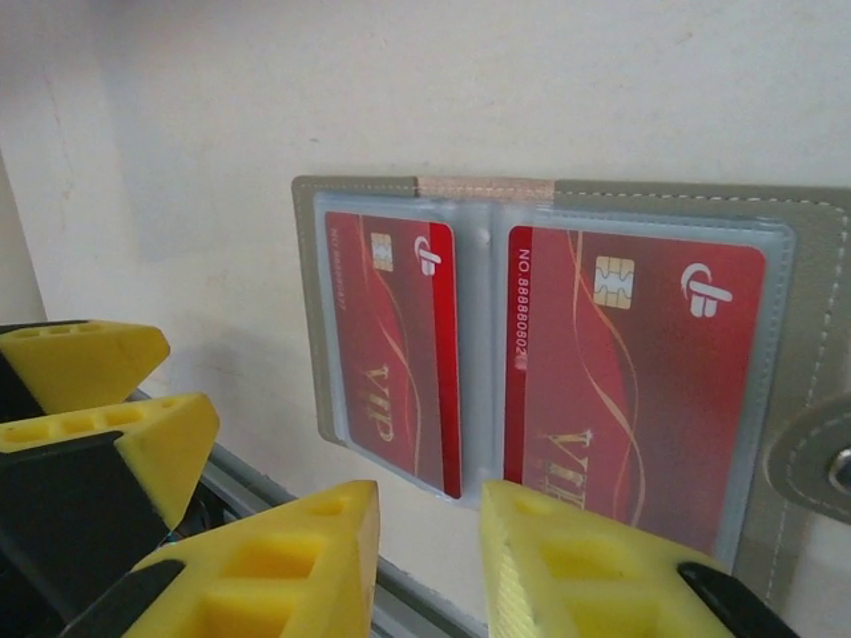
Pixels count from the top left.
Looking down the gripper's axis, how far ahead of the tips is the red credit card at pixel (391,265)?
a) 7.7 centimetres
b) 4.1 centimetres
a)
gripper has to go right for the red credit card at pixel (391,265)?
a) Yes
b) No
b)
